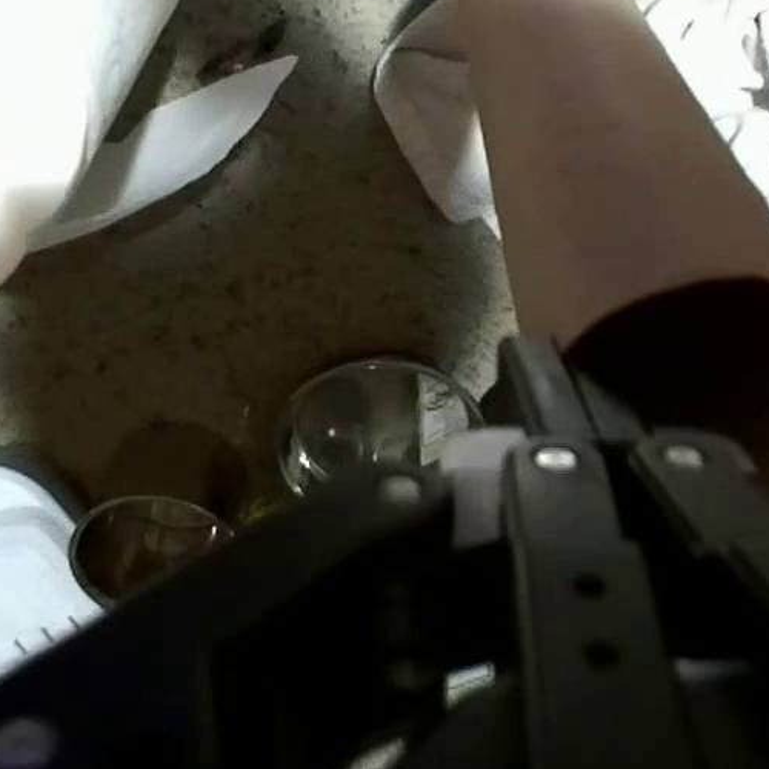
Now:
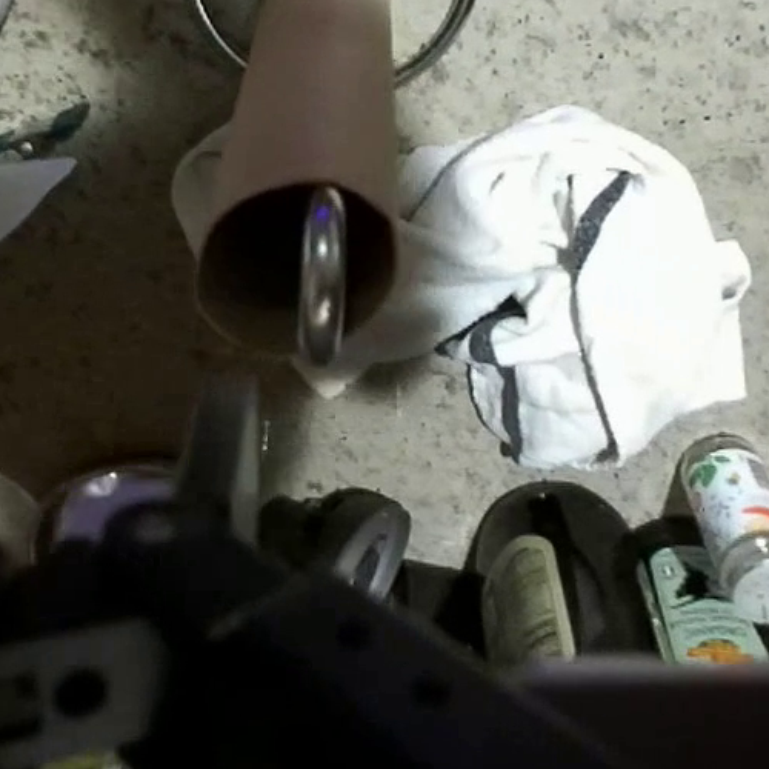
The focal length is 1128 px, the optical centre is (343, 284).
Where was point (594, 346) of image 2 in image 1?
out of view
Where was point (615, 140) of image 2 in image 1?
out of view
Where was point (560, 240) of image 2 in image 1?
[755, 82]
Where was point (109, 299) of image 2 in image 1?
[323, 206]
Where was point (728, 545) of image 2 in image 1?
out of view
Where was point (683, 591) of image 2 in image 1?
out of view
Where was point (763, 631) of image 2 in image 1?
out of view
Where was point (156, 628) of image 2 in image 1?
on the gripper
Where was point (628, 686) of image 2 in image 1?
on the gripper
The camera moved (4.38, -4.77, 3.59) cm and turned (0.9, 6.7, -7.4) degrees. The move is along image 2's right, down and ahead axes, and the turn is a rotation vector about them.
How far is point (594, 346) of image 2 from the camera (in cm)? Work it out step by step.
Match in image 1: out of view, so can't triangulate
Depth by eye ≈ 54.6 cm
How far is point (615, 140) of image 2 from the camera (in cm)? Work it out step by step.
Match in image 1: out of view, so can't triangulate
Depth by eye ≈ 52.5 cm
